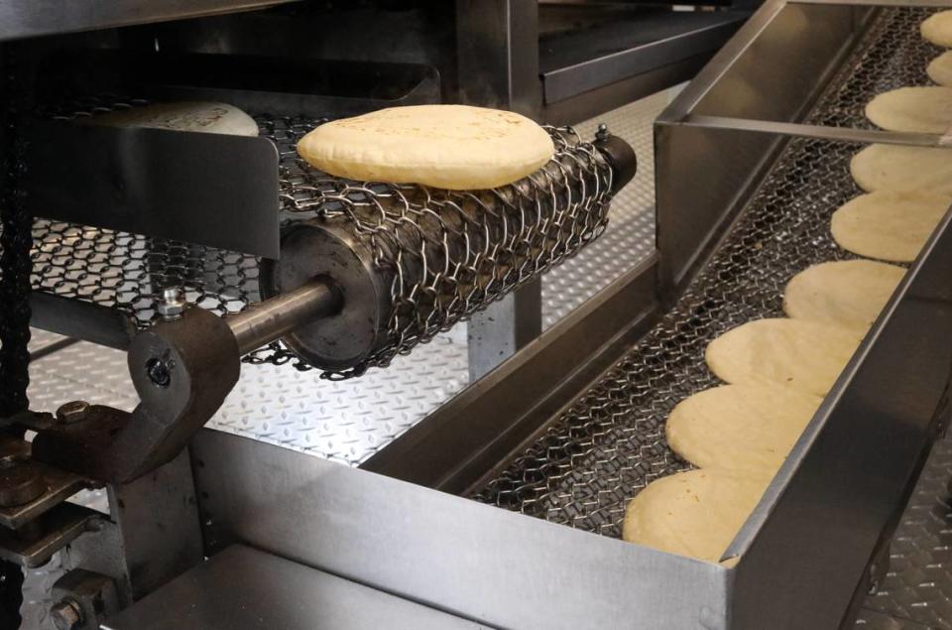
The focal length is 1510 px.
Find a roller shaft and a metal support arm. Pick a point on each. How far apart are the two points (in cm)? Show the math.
Roller shaft: pixel (284, 314), depth ≈ 73.6 cm
Metal support arm: pixel (173, 386), depth ≈ 67.7 cm
Gap across the image ≈ 5.3 cm
Depth gap = 73.6 − 67.7 = 5.9 cm
Straight-line distance = √(gap across the image² + depth gap²) = √(5.3² + 5.9²) = 7.9 cm
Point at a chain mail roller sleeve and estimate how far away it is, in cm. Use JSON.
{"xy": [436, 251], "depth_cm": 80.8}
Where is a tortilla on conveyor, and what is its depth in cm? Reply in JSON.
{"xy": [430, 147], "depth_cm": 81.4}
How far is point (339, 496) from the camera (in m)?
0.718
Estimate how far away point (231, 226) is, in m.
0.737
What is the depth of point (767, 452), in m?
1.009
